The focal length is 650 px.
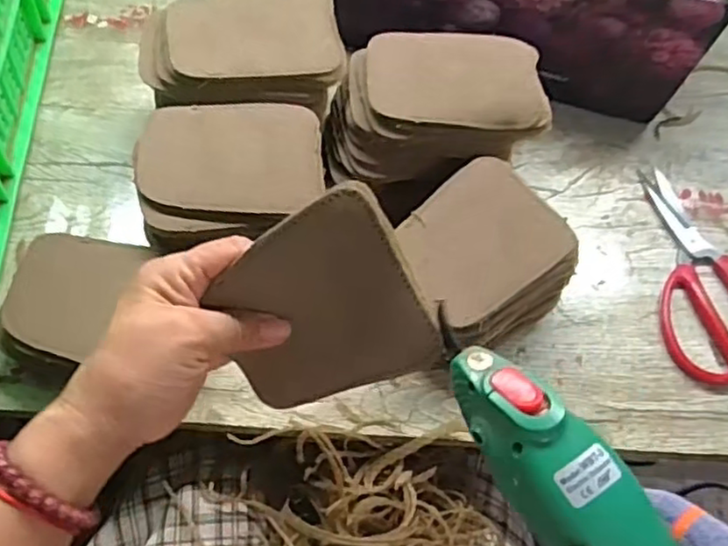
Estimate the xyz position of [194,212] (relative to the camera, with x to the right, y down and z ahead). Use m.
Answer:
(-0.114, -0.039, 0.435)

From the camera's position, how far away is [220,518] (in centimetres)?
44.5

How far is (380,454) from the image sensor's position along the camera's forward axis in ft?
1.48

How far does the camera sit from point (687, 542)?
25.9 cm

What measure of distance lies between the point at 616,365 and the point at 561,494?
10.76 inches

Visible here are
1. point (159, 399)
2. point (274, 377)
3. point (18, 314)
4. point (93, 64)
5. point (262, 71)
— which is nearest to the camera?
point (159, 399)

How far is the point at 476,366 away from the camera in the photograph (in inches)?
10.92

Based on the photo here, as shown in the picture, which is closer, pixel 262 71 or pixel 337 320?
pixel 337 320

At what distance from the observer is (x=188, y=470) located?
1.514 feet

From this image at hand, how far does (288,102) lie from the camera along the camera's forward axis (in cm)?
48.4

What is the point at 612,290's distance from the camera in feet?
1.74

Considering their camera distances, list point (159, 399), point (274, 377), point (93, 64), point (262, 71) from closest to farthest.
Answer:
point (159, 399) < point (274, 377) < point (262, 71) < point (93, 64)

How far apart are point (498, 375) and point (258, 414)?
219mm

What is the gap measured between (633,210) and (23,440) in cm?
49.7

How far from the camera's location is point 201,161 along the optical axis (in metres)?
0.45

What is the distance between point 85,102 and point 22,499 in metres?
0.40

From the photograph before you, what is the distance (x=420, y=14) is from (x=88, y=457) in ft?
1.49

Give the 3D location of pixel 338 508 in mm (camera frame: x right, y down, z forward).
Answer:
(-18, 162, 435)

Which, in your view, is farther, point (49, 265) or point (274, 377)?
point (49, 265)

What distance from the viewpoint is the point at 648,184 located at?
23.42 inches

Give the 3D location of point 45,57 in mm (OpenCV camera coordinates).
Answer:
(-279, -187, 573)

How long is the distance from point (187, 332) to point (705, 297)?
0.42 metres

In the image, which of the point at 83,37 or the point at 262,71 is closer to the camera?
the point at 262,71
